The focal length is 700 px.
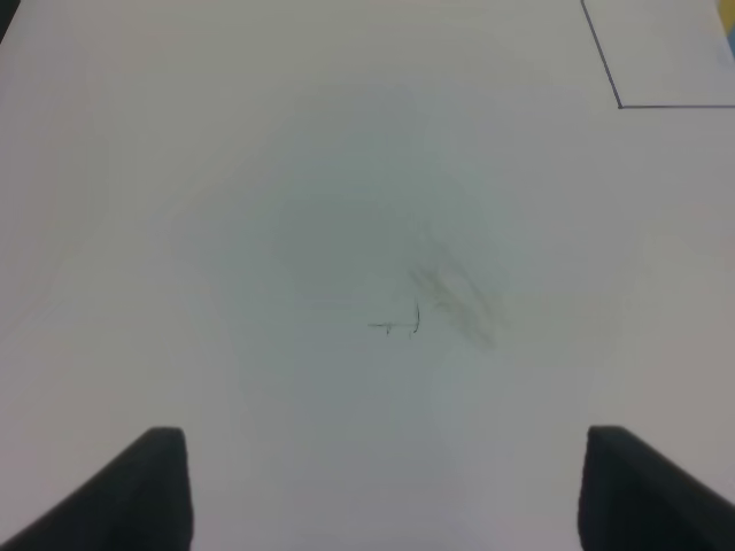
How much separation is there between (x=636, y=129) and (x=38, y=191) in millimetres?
404

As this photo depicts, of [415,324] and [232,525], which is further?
[415,324]

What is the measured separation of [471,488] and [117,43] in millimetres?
418

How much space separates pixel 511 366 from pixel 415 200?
0.421 ft

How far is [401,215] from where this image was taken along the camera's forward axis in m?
0.444

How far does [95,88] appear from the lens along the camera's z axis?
0.508 metres

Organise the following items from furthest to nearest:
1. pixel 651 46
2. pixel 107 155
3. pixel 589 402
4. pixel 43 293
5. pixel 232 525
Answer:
1. pixel 651 46
2. pixel 107 155
3. pixel 43 293
4. pixel 589 402
5. pixel 232 525

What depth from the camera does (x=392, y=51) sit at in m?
0.536

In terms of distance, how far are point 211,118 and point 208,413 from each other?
0.222 metres

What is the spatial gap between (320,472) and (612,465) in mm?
260

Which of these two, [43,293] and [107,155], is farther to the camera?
[107,155]

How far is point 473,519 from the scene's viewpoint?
0.339 metres

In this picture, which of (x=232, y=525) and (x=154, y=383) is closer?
(x=232, y=525)

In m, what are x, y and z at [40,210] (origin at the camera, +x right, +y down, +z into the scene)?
(-0.205, -0.038, 0.444)

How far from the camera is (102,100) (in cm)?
50.1

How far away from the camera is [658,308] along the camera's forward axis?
40.9 centimetres

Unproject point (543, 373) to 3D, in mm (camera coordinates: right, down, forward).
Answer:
(97, 56, 383)

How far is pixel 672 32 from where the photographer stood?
1.832 feet

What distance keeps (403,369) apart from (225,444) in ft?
0.335

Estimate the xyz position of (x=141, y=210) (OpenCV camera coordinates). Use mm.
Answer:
(-142, -39, 444)

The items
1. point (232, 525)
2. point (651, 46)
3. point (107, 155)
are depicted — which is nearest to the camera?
point (232, 525)

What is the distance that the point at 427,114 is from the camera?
497 millimetres

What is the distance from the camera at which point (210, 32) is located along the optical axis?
0.547 m
